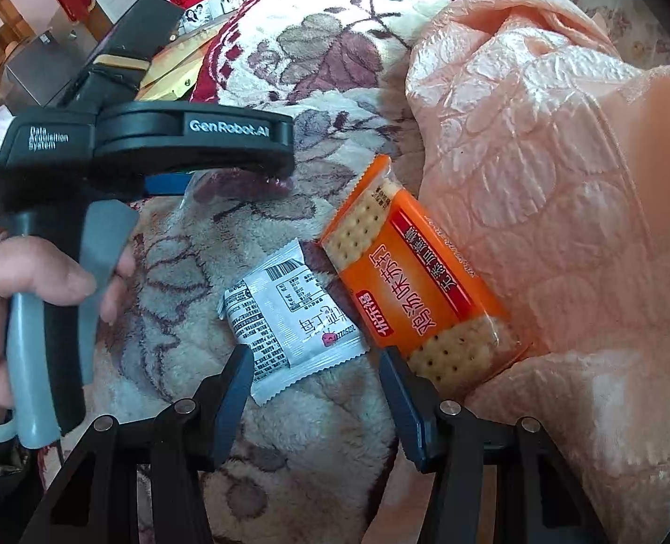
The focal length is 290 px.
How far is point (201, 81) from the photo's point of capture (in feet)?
1.121

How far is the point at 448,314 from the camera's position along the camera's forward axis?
0.356ft

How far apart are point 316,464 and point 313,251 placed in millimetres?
121

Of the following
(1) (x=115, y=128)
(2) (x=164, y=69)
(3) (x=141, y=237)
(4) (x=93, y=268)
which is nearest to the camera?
(1) (x=115, y=128)

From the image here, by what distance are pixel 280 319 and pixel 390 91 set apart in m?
0.265

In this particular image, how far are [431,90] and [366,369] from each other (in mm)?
207

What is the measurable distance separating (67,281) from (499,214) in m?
0.175

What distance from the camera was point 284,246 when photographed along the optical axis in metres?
0.169

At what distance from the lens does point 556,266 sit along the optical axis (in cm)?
8.3

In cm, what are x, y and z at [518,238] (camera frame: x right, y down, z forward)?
(7.2, -1.4, 9.6)

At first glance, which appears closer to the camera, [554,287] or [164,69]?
[554,287]

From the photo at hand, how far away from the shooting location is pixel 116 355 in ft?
0.507

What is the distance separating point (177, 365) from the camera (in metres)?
0.143

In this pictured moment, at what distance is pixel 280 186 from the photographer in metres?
0.208

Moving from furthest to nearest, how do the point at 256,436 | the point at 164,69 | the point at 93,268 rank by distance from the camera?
the point at 164,69
the point at 256,436
the point at 93,268

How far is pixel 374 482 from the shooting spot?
112 mm

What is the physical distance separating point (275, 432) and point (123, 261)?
4.36 inches

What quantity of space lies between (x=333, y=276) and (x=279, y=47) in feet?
1.029

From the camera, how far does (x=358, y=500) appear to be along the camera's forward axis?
112mm

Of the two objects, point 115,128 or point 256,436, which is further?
point 256,436

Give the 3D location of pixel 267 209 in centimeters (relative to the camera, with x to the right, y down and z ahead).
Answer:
(-4.7, -4.4, 19.6)

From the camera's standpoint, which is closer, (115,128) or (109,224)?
(115,128)

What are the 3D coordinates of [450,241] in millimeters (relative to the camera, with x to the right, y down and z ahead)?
(50, -14, 118)
